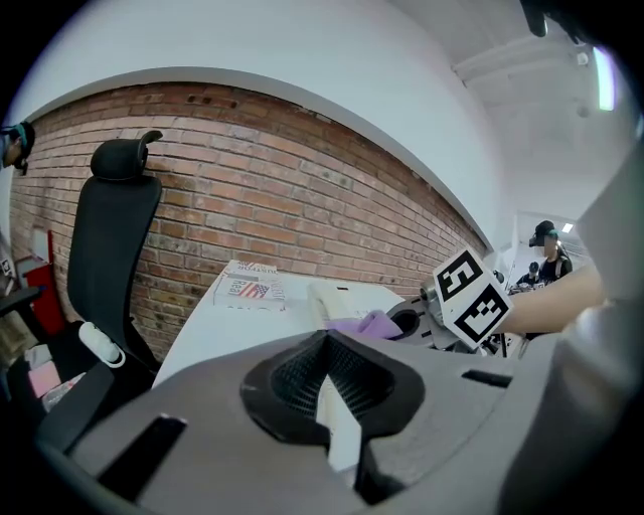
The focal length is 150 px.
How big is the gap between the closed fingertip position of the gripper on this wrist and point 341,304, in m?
0.213

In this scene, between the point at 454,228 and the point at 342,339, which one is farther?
the point at 454,228

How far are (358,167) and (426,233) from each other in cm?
66.4

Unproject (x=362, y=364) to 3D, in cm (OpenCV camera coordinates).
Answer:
(2.0, 5.5, 6.6)

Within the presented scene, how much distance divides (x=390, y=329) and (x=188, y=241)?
2.241 ft

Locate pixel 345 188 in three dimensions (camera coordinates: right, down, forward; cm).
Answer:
(10.0, -30.4, 64.2)

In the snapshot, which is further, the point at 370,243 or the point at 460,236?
the point at 460,236

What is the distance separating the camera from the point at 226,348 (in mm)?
202

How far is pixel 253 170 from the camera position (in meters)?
0.495

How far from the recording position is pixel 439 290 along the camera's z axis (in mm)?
151

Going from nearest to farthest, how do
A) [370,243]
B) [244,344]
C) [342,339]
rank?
[342,339] < [244,344] < [370,243]

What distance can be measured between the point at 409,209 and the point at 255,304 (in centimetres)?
91.1

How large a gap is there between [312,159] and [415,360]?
67.9 cm

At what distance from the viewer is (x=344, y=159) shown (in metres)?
0.606

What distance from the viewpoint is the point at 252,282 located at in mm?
393

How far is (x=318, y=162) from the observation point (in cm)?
57.2

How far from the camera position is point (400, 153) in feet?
1.960

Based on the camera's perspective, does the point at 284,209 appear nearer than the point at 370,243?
Yes

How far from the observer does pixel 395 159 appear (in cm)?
69.7

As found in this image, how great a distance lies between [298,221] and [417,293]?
102.9 centimetres

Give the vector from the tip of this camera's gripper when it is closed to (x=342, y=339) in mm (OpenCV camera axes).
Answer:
(5, 2, -17)

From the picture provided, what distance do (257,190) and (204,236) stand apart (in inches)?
10.46

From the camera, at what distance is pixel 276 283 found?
1.421 feet

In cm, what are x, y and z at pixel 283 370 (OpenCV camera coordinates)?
(-1.8, 5.1, 5.7)

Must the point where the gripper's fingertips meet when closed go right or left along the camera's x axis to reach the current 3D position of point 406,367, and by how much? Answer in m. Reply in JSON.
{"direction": "right", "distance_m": 0.029}

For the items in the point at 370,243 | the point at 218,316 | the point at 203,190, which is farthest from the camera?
the point at 370,243

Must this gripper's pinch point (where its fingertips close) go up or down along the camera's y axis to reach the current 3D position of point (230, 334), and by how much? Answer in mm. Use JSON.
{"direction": "down", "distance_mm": 90}
